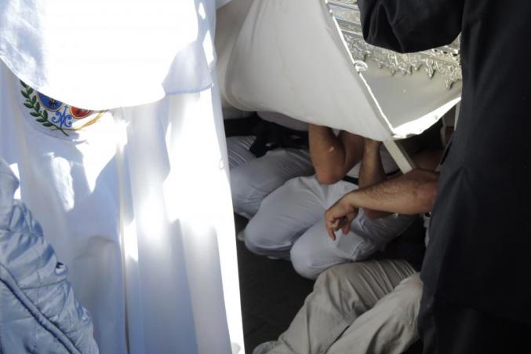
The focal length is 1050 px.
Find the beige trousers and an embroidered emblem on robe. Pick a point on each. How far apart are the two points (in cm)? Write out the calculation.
Beige trousers: at (355, 313), depth ≈ 305.1 cm
Embroidered emblem on robe: at (56, 112), depth ≈ 227.2 cm
Offset in the image plane ≈ 86.9 cm
Depth offset = 305.1 − 227.2 = 77.9 cm
Total distance = √(offset in the image plane² + depth offset²) = √(86.9² + 77.9²) = 116.7 cm
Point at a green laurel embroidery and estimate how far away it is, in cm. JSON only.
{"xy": [37, 108], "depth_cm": 225.5}
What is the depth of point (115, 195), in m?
2.406
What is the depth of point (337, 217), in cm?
319.2
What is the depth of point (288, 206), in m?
3.705
